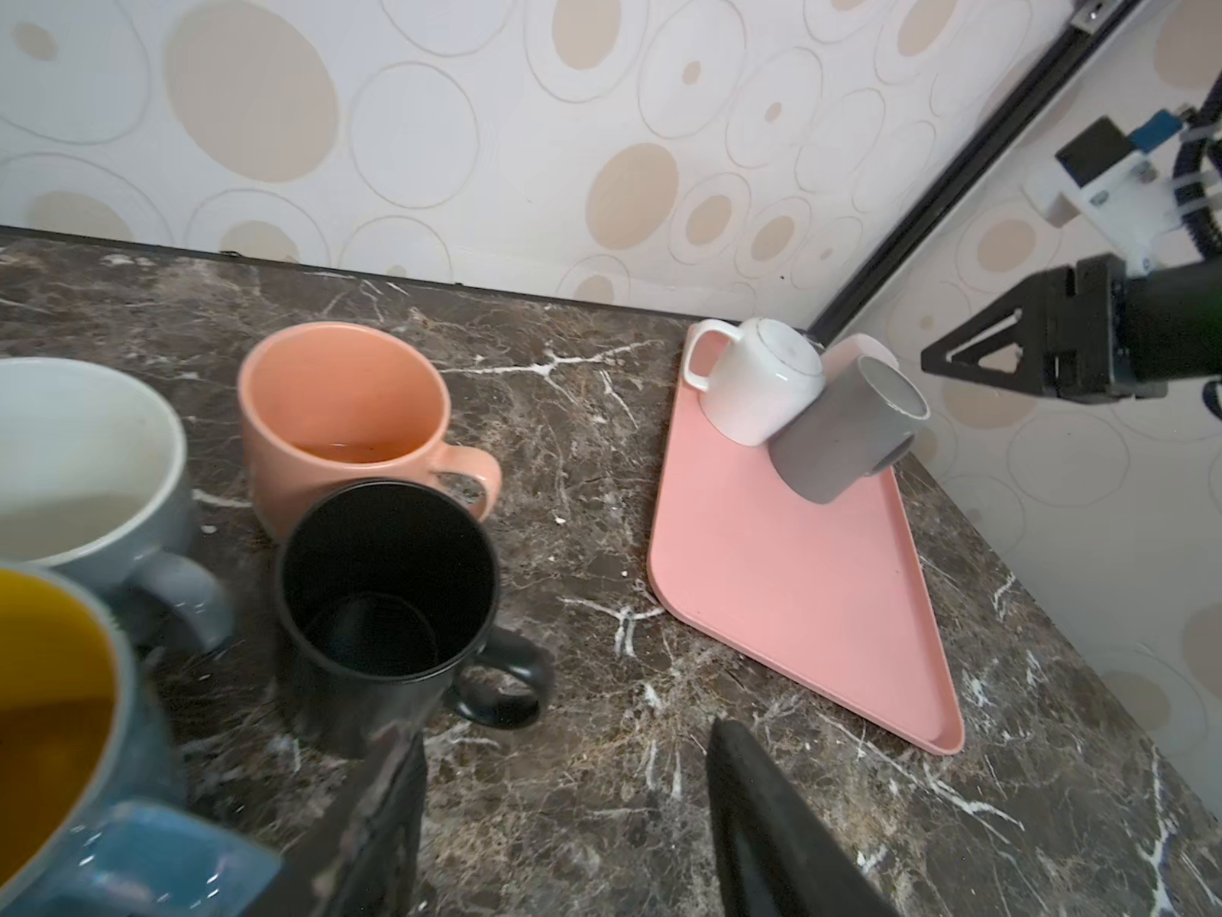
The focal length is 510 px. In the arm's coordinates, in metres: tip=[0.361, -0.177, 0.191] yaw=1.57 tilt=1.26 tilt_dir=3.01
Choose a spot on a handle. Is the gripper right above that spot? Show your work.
Handle: at (168, 575)
Where the gripper would land: (398, 887)
Error right in the picture ≈ -0.103 m
Error up in the picture ≈ 0.064 m
Picture right, in the arm's axes = (cos(yaw), sin(yaw)) = (cos(1.57), sin(1.57)) = (0.001, 1.000)
Picture up, in the arm's axes = (-sin(yaw), cos(yaw)) = (-1.000, 0.001)
Move = error right × picture right + error up × picture up = -0.103 × (0.001, 1.000) + 0.064 × (-1.000, 0.001) = (-0.064, -0.103) m
Target = tip + move = (0.361, -0.177) + (-0.064, -0.103) = (0.297, -0.280) m
Length of the move = √((-0.064)² + (-0.103)²) = 0.121 m
Lined up (within 0.02 m)? 0.121 ≥ 0.02, so no
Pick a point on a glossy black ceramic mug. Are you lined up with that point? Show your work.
Glossy black ceramic mug: at (386, 562)
Where the gripper would land: (398, 887)
Error right in the picture ≈ -0.037 m
Error up in the picture ≈ 0.115 m
Picture right, in the arm's axes = (cos(yaw), sin(yaw)) = (cos(1.57), sin(1.57)) = (0.001, 1.000)
Picture up, in the arm's axes = (-sin(yaw), cos(yaw)) = (-1.000, 0.001)
Move = error right × picture right + error up × picture up = -0.037 × (0.001, 1.000) + 0.115 × (-1.000, 0.001) = (-0.115, -0.037) m
Target = tip + move = (0.361, -0.177) + (-0.115, -0.037) = (0.246, -0.214) m
Length of the move = √((-0.115)² + (-0.037)²) = 0.121 m
Lined up (within 0.02 m)? 0.121 ≥ 0.02, so no
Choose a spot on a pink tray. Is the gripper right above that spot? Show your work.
Pink tray: at (794, 578)
Where the gripper would land: (398, 887)
Error right in the picture ≈ 0.279 m
Error up in the picture ≈ 0.198 m
Picture right, in the arm's axes = (cos(yaw), sin(yaw)) = (cos(1.57), sin(1.57)) = (0.001, 1.000)
Picture up, in the arm's axes = (-sin(yaw), cos(yaw)) = (-1.000, 0.001)
Move = error right × picture right + error up × picture up = 0.279 × (0.001, 1.000) + 0.198 × (-1.000, 0.001) = (-0.198, 0.279) m
Target = tip + move = (0.361, -0.177) + (-0.198, 0.279) = (0.163, 0.102) m
Length of the move = √((-0.198)² + 0.279²) = 0.342 m
Lined up (within 0.02 m)? 0.342 ≥ 0.02, so no
